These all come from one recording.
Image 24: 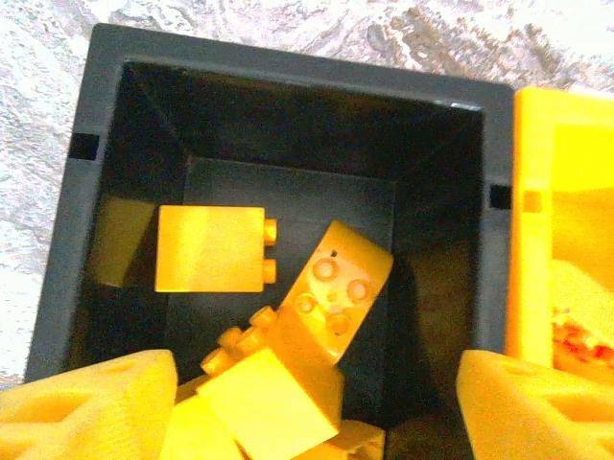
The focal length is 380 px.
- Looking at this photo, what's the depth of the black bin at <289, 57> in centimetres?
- Its depth is about 10.3cm.
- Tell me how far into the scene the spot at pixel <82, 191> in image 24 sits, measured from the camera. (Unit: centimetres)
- Approximately 9.3cm.
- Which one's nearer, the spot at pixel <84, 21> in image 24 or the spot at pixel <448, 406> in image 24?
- The spot at pixel <448, 406> in image 24 sits closer.
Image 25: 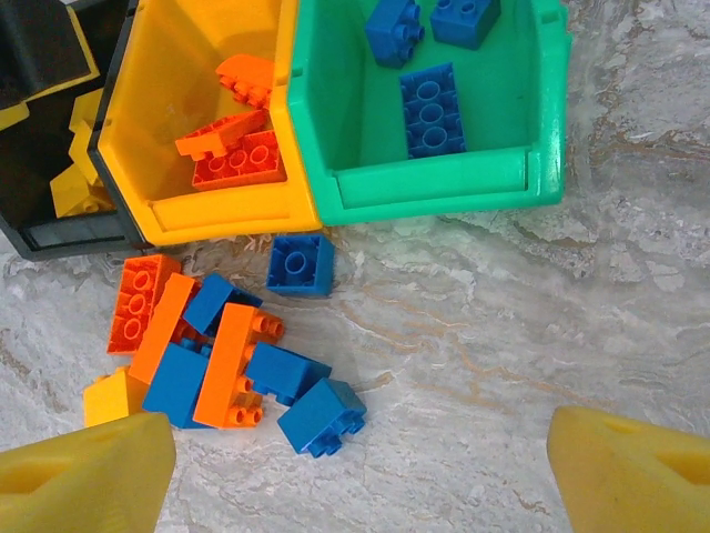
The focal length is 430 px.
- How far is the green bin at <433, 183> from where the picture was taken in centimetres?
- Depth: 20.9cm.
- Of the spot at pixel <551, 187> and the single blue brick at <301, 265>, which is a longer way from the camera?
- That would be the single blue brick at <301, 265>.
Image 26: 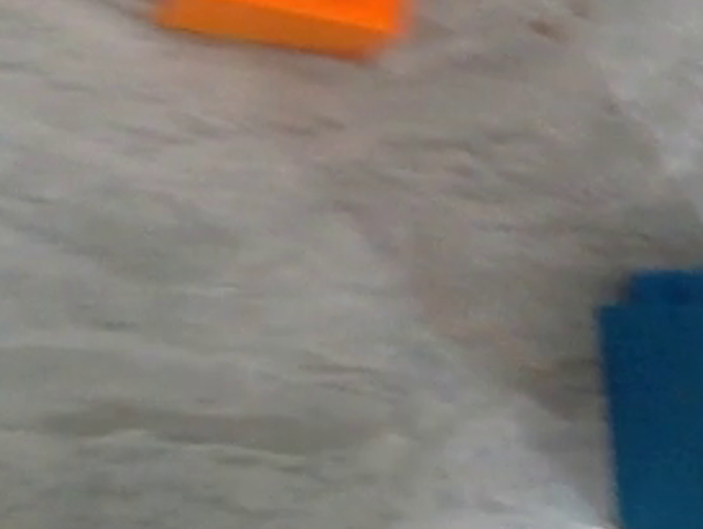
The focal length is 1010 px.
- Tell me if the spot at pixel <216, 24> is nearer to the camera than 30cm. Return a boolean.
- true
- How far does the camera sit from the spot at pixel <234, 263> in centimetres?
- Close to 14.8cm.
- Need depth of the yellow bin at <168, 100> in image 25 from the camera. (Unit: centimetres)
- Looks like 28.4cm.
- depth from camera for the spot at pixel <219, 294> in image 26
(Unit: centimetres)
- 14.8cm from the camera.
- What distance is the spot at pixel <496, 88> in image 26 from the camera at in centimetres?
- The spot at pixel <496, 88> in image 26 sits about 16.0cm away.
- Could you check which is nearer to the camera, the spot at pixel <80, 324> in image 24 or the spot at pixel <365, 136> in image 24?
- The spot at pixel <80, 324> in image 24 is closest.
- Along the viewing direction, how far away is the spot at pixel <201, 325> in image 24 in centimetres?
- The depth is 16.4cm.
